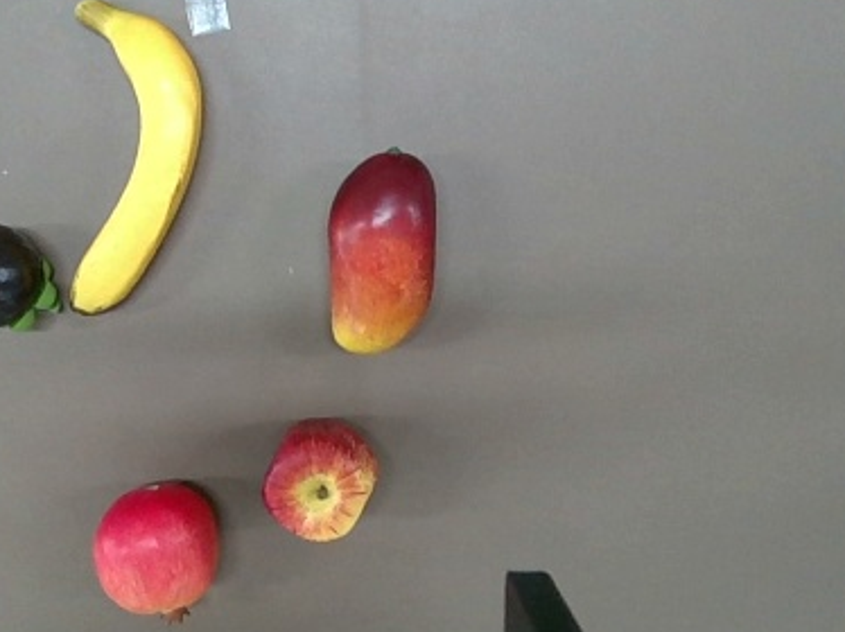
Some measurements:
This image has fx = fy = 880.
**Question:** Viewing this image upside down (turned, not mirrored), which side of the banana at (157, 64) is the elongated red fruit at (382, 211) on, left or right?
**Answer:** left

**Question:** If the elongated red fruit at (382, 211) were nudged slightly to the right from the camera's view, would the elongated red fruit at (382, 211) and the banana at (157, 64) end up further apart or closer together?
**Answer:** further apart

